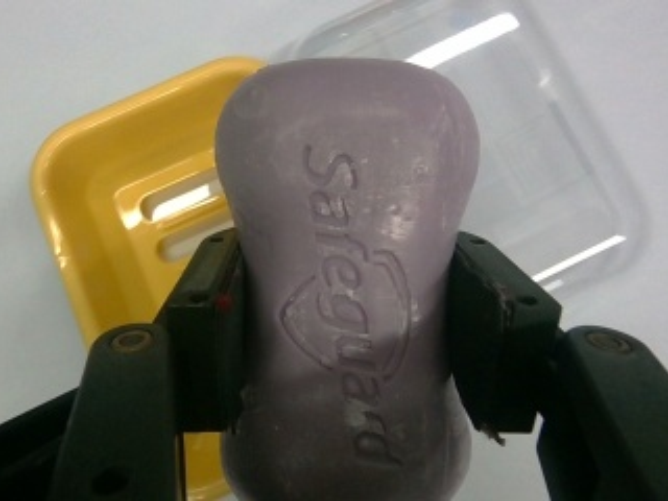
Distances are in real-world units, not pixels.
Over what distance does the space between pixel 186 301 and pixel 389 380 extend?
3.4 centimetres

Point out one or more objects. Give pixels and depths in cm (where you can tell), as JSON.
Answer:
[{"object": "yellow soap dish", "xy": [117, 197], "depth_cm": 16.4}, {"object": "clear plastic lid", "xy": [547, 165]}, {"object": "lilac Safeguard soap bar", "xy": [345, 282], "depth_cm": 7.0}]

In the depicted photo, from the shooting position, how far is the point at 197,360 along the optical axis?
0.228ft

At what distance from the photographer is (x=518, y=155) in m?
0.183

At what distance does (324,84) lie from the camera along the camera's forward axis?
0.072m

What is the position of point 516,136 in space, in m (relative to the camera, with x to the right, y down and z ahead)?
(0.072, -0.045, 0.184)

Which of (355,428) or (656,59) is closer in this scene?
(355,428)

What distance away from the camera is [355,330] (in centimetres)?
7.1

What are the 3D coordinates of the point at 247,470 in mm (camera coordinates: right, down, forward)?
(-15, 38, 76)

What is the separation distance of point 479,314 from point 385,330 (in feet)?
0.056

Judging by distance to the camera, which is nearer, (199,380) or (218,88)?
(199,380)

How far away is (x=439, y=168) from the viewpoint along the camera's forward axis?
0.237 ft

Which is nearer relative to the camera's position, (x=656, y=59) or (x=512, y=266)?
(x=512, y=266)

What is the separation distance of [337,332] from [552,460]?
0.124 ft

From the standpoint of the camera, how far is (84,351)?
16.9cm

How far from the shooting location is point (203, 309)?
0.068 metres

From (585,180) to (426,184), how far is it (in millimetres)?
140

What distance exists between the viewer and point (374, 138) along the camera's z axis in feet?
0.227
